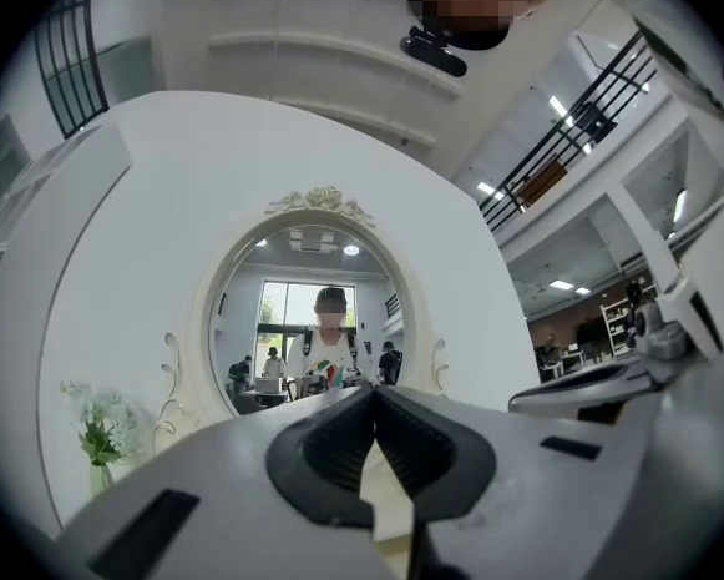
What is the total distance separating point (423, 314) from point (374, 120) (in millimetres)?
4838

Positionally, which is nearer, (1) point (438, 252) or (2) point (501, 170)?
(1) point (438, 252)

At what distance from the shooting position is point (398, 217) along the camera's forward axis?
61.1 centimetres

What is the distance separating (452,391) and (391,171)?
35.00 inches

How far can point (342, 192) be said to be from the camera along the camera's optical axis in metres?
0.529

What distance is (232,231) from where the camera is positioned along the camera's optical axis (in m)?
0.404

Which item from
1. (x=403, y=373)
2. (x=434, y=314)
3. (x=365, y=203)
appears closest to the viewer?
(x=403, y=373)

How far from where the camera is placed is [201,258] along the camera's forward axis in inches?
14.11

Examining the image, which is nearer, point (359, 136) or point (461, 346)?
point (461, 346)

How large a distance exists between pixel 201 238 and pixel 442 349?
66.8 centimetres

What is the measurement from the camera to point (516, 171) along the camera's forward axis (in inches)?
93.06

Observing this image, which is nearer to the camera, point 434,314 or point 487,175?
point 434,314

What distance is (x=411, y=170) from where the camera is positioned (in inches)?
34.41

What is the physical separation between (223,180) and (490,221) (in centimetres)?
384.0

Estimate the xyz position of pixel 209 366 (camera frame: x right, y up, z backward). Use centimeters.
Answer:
(-30.4, -15.0, -30.2)

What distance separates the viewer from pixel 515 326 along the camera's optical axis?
655mm

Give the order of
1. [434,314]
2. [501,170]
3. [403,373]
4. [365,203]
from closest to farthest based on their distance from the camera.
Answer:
[403,373], [434,314], [365,203], [501,170]

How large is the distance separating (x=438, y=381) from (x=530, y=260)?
11.509 feet

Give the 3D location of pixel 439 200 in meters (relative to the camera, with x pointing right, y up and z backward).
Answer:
(0.373, 0.441, -0.820)

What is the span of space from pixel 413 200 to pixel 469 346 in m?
0.592

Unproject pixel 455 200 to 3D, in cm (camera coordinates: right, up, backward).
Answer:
(51.5, 50.3, -91.2)

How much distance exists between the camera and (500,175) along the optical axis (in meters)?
3.509

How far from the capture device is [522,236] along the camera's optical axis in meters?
2.194
